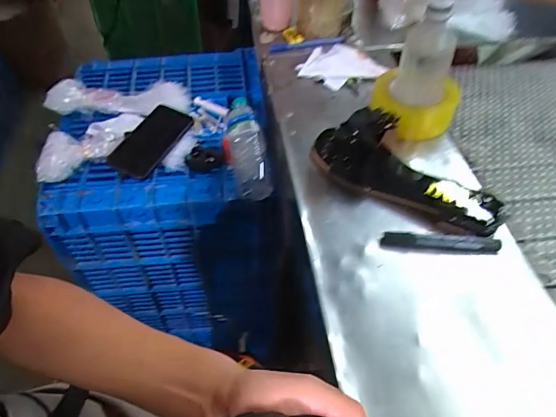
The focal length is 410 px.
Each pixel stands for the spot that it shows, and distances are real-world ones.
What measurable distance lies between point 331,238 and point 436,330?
0.491 ft

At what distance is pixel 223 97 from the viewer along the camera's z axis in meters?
0.883

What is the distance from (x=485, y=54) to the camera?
1061 millimetres

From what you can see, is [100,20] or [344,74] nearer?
[344,74]

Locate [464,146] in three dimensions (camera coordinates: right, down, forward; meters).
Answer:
(0.298, -0.098, 0.646)

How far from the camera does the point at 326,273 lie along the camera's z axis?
45.8 centimetres

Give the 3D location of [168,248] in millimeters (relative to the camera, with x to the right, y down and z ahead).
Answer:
(-207, 75, 764)

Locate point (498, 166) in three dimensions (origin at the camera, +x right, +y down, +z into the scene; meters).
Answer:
(0.336, -0.065, 0.618)

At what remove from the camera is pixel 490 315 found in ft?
1.422

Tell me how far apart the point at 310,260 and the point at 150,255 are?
1.370 feet

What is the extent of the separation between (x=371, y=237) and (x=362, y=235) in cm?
1.2

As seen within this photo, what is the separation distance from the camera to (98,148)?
708 millimetres

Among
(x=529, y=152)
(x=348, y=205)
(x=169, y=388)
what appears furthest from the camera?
(x=529, y=152)

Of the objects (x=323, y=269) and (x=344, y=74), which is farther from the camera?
(x=344, y=74)

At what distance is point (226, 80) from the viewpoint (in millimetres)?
940

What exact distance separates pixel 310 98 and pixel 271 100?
6.7 cm

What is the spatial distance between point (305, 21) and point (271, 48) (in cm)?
8.3

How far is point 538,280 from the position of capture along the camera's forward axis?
19.06 inches

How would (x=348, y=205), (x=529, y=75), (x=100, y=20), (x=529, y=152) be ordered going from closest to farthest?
(x=348, y=205)
(x=529, y=152)
(x=529, y=75)
(x=100, y=20)

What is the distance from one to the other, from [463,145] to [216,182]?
1.335ft

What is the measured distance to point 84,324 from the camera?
13.85 inches

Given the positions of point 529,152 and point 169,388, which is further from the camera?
point 529,152

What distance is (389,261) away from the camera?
47.3 centimetres
